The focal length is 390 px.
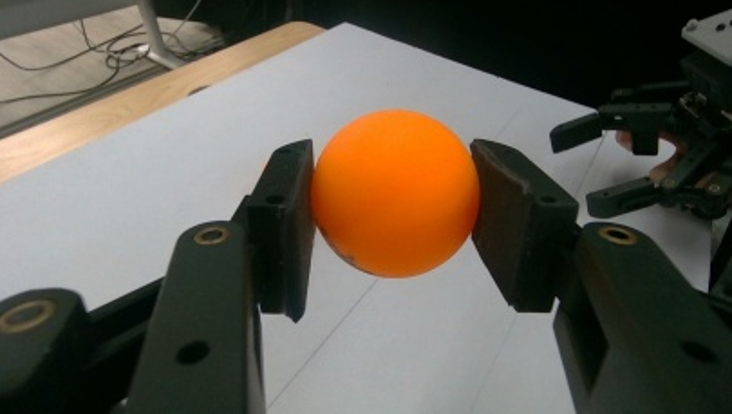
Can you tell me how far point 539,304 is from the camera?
0.294 feet

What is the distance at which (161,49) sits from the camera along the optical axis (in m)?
1.818

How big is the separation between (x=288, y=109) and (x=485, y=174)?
1.160 ft

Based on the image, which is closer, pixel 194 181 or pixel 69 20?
pixel 194 181

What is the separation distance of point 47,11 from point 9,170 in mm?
1516

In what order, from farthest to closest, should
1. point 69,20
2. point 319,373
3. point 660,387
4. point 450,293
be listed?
point 69,20 → point 450,293 → point 319,373 → point 660,387

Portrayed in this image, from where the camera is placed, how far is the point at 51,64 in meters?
1.796

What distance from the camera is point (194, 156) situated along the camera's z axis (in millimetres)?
357

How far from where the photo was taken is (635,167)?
0.391 m

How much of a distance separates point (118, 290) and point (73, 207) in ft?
0.327

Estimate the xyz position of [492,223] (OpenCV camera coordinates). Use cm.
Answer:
(3.2, 0.4, 9.9)

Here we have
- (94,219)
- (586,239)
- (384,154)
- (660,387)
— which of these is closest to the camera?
(660,387)

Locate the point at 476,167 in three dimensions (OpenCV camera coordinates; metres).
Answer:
(0.031, -0.011, 0.109)

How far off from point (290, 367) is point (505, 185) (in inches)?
7.30

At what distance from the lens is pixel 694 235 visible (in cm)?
33.1

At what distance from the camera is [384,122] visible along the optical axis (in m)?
0.103

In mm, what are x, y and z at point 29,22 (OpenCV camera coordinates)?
(-1209, -664, 1393)

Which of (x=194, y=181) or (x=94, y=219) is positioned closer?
(x=94, y=219)

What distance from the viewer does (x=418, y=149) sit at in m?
0.099

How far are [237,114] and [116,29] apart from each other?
2244 millimetres

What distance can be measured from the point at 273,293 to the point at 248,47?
0.567 meters

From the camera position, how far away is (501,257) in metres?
0.094

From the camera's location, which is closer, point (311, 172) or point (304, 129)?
point (311, 172)
